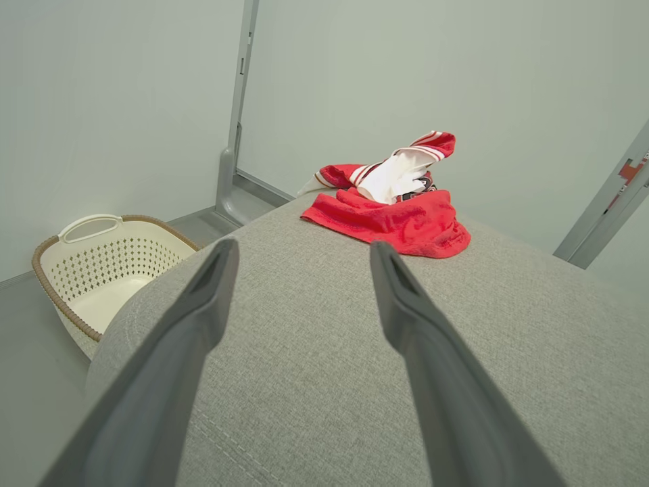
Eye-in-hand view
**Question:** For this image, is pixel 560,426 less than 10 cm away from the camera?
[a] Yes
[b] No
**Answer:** b

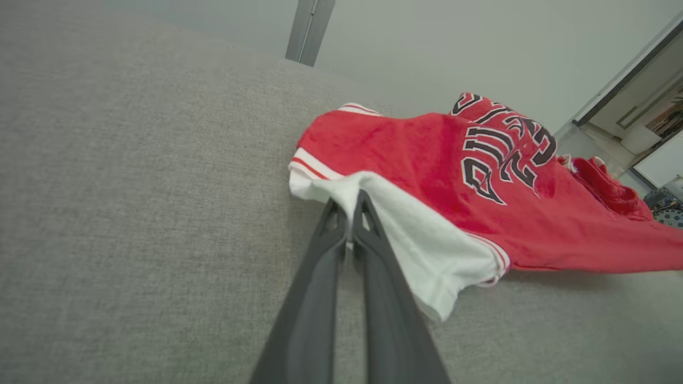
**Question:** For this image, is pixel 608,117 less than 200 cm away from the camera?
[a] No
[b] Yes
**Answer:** a

